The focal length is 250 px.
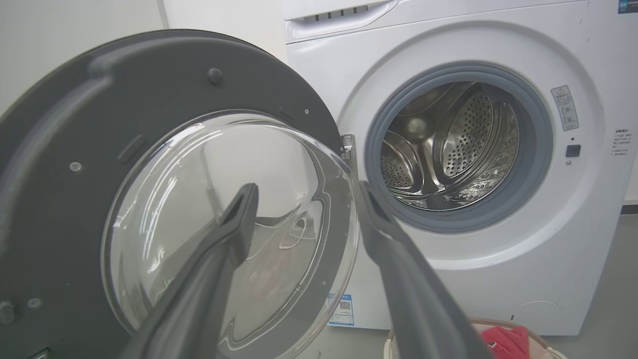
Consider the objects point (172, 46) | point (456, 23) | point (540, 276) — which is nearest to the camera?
point (172, 46)

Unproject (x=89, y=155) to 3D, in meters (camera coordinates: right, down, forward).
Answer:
(-0.181, -0.013, 0.189)

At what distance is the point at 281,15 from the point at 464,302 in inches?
29.56

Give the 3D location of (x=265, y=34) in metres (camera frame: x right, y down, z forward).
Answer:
(-0.108, -0.293, 0.514)

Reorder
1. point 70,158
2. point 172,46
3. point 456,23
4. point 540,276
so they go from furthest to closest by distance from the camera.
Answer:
point 540,276, point 456,23, point 172,46, point 70,158

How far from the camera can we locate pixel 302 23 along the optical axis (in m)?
0.44

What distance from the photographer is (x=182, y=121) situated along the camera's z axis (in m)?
0.24

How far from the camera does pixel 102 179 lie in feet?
0.65

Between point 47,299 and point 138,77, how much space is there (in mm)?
190

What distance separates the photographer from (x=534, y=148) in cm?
44.5

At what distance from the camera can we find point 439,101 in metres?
0.79

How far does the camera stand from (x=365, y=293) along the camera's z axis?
23.95 inches

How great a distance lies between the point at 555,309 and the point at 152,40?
0.88m

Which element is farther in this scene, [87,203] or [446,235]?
[446,235]

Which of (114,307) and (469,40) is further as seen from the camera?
(469,40)

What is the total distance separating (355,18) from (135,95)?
0.37 m

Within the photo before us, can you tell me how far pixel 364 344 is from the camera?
0.63m

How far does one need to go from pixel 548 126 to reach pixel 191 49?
22.68 inches

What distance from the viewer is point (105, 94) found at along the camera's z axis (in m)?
0.20

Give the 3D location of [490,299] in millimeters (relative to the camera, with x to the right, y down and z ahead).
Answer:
(401, 293, 544)

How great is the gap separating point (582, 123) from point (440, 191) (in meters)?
0.49

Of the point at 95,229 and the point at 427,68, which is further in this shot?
the point at 427,68

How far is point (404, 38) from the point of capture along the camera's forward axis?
0.42 metres
